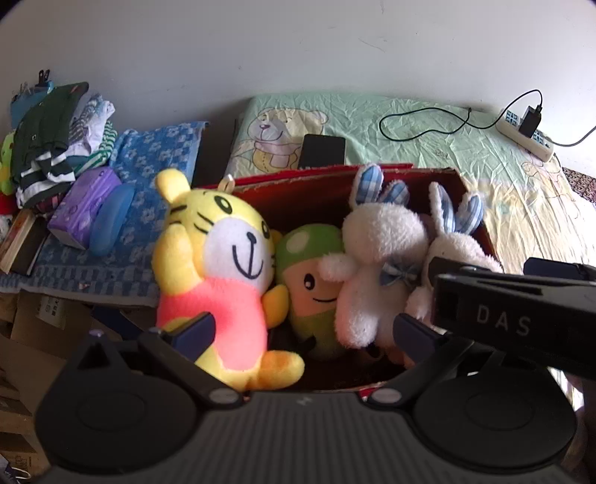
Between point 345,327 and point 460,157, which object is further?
point 460,157

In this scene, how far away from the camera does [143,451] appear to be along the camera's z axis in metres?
0.036

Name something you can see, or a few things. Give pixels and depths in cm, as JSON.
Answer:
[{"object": "yellow tiger", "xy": [220, 268], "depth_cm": 18.6}, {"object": "red cardboard box", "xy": [320, 185], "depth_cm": 25.7}, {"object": "black phone", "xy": [322, 150], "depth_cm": 43.2}, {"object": "green mushroom doll", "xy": [313, 275], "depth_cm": 22.8}, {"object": "purple pack", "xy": [84, 207], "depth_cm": 35.6}]

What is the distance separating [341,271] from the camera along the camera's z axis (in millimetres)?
211

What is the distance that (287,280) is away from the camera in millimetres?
237

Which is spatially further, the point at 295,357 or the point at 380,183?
the point at 380,183

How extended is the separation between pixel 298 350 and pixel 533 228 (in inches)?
17.52

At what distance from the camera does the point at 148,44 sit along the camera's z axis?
1.331 ft

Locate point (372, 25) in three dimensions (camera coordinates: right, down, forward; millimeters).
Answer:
(128, -435, 401)

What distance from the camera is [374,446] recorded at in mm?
43

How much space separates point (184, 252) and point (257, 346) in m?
0.088

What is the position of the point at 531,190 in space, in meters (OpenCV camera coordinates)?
(0.448, -0.114, 0.409)

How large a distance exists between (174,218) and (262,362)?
0.125m

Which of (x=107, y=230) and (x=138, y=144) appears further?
(x=138, y=144)

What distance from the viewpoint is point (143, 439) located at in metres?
0.039

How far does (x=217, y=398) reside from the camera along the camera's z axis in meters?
0.058

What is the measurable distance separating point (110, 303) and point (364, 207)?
378 millimetres

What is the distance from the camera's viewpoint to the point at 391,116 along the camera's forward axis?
49.0cm
